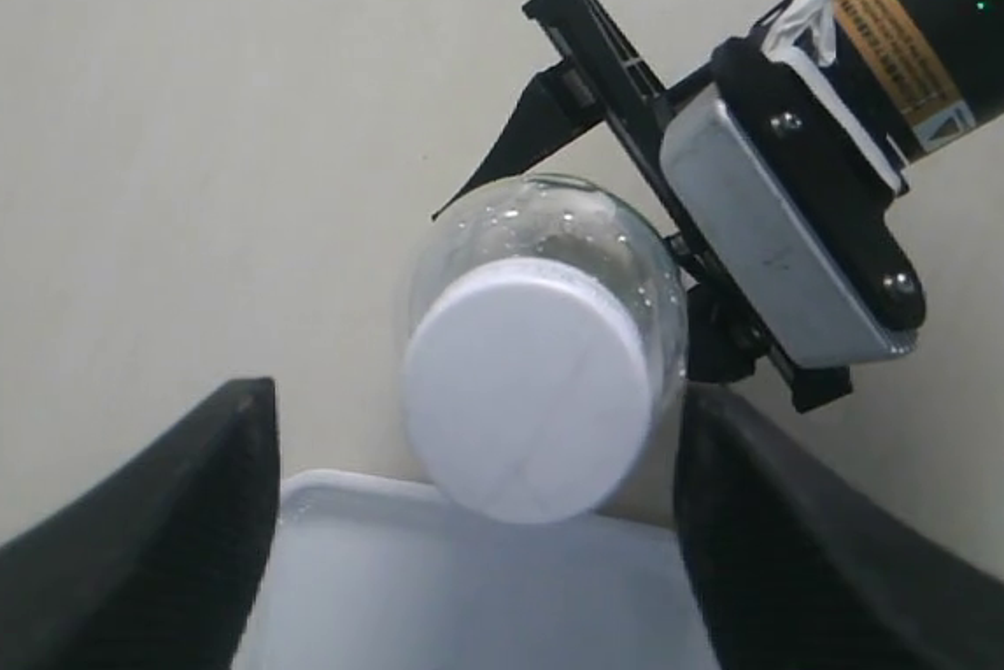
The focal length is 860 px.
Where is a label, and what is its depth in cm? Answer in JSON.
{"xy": [871, 16], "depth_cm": 25.2}
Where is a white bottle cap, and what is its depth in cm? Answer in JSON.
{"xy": [528, 386], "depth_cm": 13.9}
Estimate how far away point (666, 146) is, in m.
0.221
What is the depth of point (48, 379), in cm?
40.1
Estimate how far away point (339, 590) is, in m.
0.361
